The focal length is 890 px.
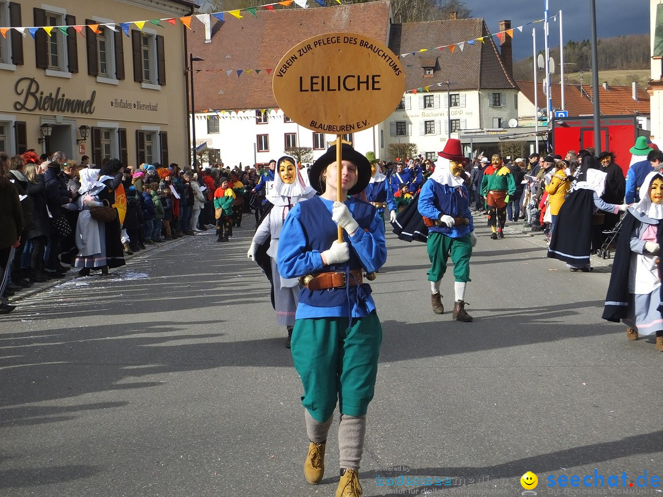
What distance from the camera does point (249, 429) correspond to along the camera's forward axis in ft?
18.1

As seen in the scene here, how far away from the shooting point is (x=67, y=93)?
85.9 ft

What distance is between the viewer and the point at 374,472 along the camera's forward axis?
185 inches

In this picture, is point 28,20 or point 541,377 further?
point 28,20

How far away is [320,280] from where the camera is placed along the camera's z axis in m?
4.47

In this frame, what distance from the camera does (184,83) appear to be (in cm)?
3288

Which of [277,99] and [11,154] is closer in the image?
[277,99]

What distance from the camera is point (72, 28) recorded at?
2561 centimetres

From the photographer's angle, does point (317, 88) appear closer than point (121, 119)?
Yes

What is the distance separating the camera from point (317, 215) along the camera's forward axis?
4.54m

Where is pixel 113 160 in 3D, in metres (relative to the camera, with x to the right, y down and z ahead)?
(-3.57, -1.44, 14.67)

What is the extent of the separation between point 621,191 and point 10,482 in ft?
41.1

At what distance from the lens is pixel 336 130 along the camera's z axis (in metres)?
4.87

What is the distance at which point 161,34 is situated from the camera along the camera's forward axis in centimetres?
3083

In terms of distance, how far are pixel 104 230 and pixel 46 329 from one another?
5085mm

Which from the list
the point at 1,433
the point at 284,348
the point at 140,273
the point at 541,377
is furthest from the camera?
the point at 140,273

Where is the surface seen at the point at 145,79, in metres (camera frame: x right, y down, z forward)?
(-6.36, -5.79, 30.66)

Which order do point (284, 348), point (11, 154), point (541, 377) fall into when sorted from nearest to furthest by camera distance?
point (541, 377)
point (284, 348)
point (11, 154)

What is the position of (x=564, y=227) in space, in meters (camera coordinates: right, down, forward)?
(3.51, -0.31, 13.47)

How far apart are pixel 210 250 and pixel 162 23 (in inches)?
518

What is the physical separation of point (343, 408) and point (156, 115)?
28177mm

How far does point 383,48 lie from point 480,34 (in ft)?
232

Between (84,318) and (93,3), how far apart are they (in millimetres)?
19013
